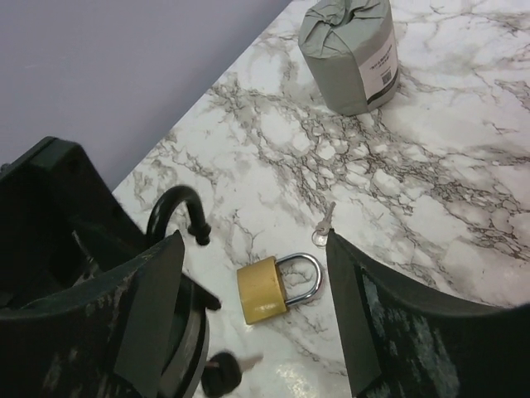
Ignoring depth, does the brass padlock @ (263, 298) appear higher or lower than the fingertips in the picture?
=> lower
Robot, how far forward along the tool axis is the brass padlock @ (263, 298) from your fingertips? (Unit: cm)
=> 6.9 centimeters
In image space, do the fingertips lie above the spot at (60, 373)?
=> yes
